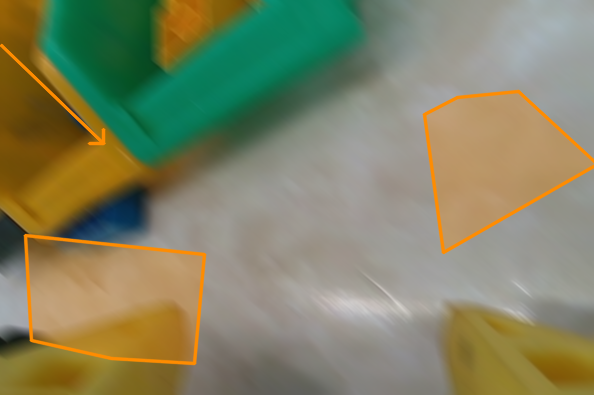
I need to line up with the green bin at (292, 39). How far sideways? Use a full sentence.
Seen from the wrist camera, the green bin at (292, 39) is offset from the fingertips by 0.7 cm left.
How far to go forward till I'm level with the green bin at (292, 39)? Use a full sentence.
The approach-axis offset between the TCP and the green bin at (292, 39) is 8.5 cm.
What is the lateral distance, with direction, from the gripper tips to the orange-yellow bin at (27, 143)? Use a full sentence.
Lining my fingers up with the orange-yellow bin at (27, 143) takes a sideways move of 18.2 cm left.
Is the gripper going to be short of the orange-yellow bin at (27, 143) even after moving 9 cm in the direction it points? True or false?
true
